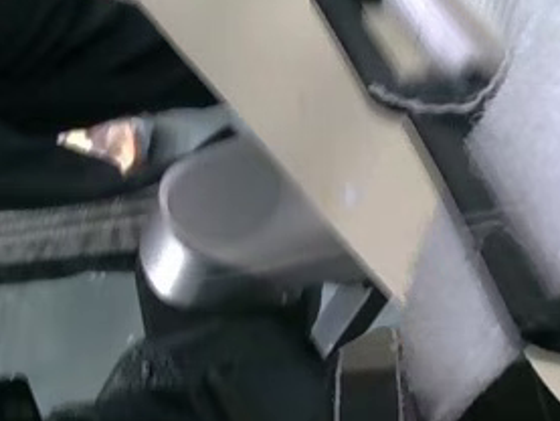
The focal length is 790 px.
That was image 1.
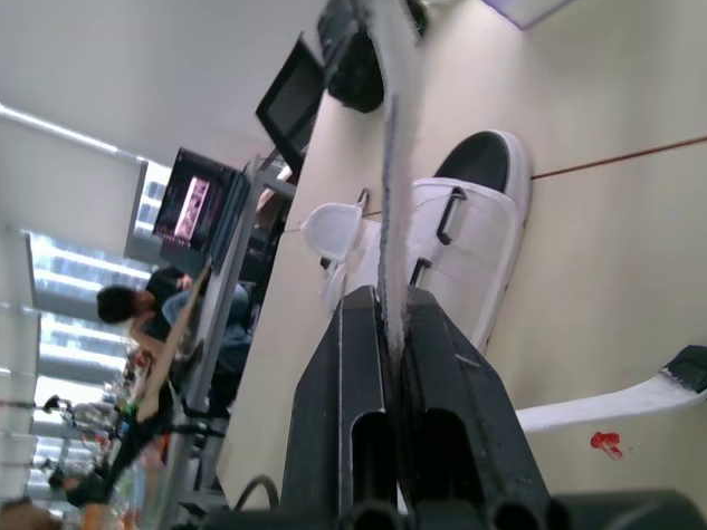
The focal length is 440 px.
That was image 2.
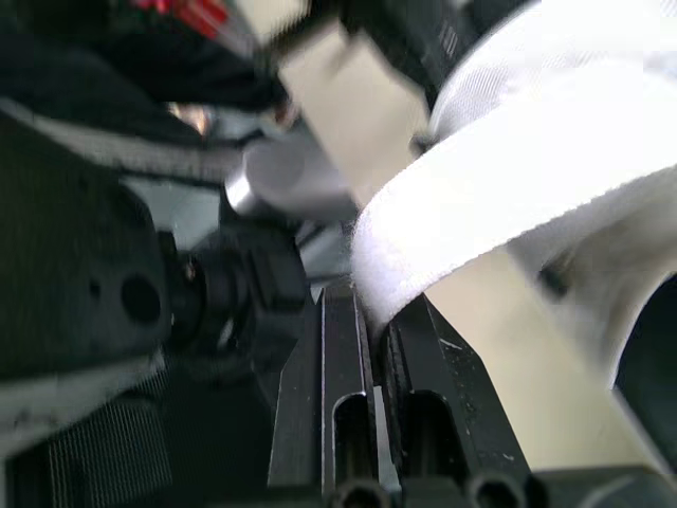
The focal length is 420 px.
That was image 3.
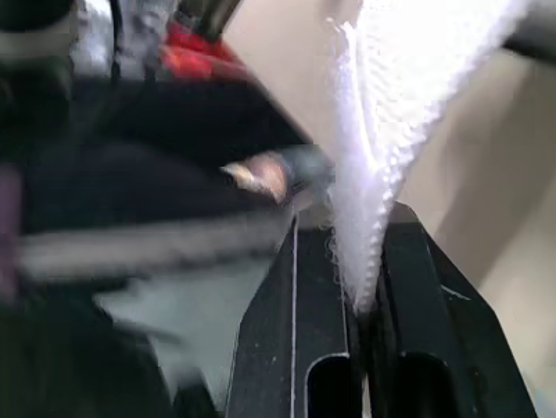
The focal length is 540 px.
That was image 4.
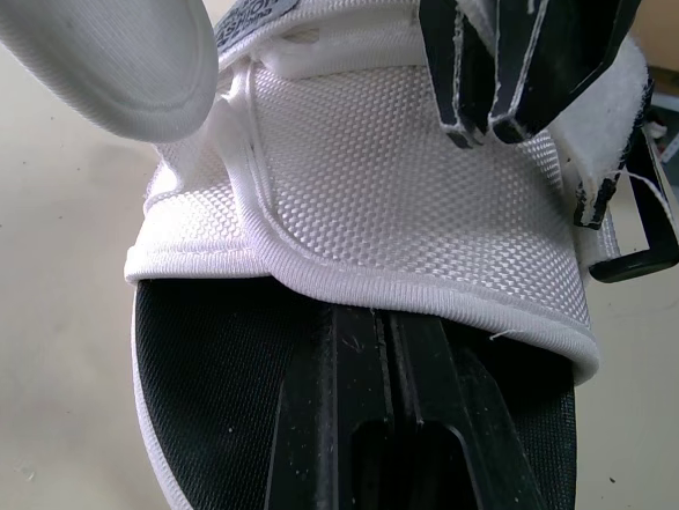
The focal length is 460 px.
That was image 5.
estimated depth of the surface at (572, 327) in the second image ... 0.20 m
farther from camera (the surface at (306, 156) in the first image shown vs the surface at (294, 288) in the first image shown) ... the surface at (294, 288) in the first image shown
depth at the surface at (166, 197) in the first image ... 0.38 m
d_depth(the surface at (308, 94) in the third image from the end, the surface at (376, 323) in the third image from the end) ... 0.16 m
